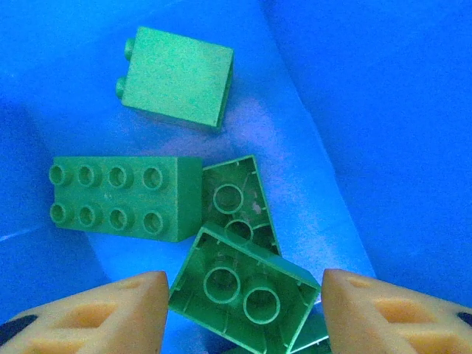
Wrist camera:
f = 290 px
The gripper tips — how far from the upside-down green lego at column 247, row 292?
0.4 inches
